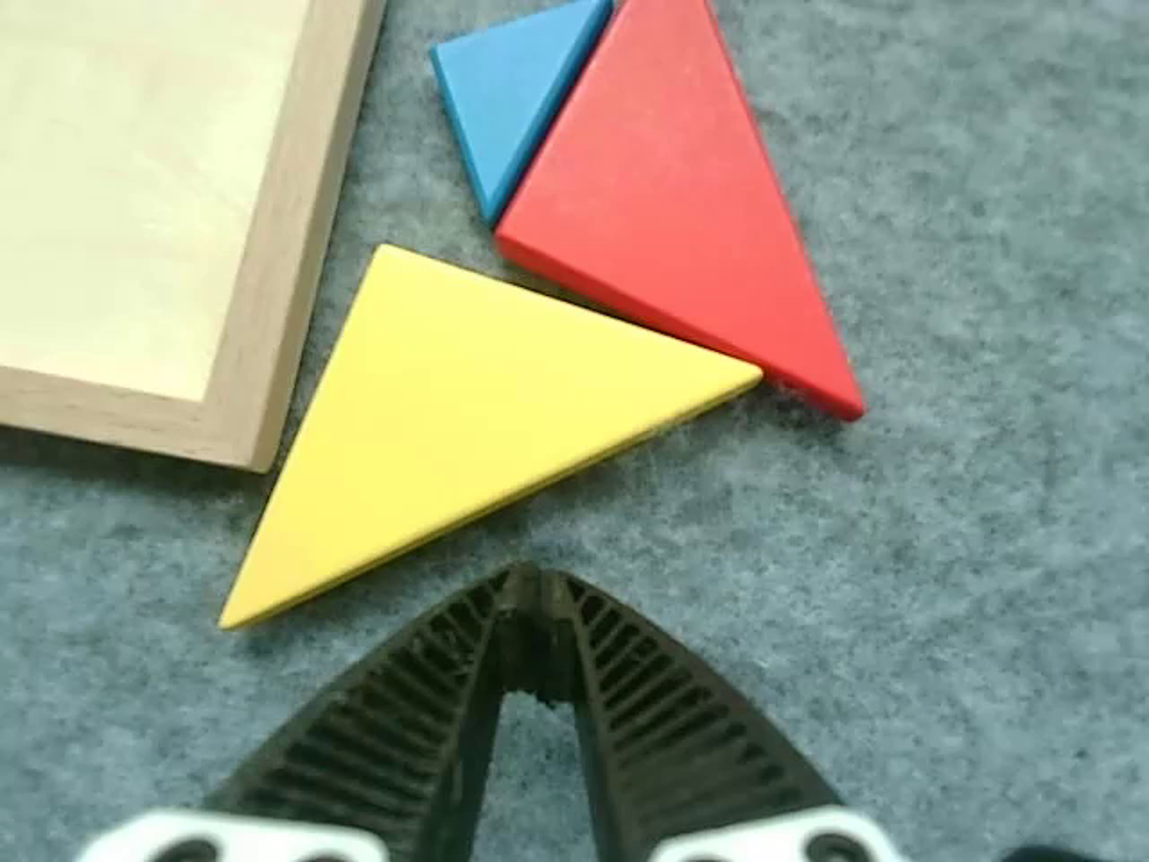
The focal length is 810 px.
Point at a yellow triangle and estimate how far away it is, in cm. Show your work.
Position in the image: (469, 390)
Edge pixels: (375, 258), (494, 508)
Size in pixels = √((494 - 375)² + (508 - 258)²) = 277 px
Actual size ≈ 4.7 cm
Depth = focal length × actual size / size in pixels = 810 × 4.7 / 277 = 13.7 cm
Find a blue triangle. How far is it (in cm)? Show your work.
Position in the image: (508, 76)
Edge pixels: (434, 48), (553, 114)
Size in pixels = √((553 - 434)² + (114 - 48)²) = 136 px
Actual size ≈ 2.4 cm
Depth = focal length × actual size / size in pixels = 810 × 2.4 / 136 = 14.3 cm
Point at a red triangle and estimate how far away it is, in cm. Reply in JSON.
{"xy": [649, 205], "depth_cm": 13.6}
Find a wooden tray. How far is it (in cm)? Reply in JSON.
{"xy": [176, 133], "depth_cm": 14.5}
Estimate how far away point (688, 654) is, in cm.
10.4
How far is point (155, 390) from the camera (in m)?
0.137
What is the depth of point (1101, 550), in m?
0.138
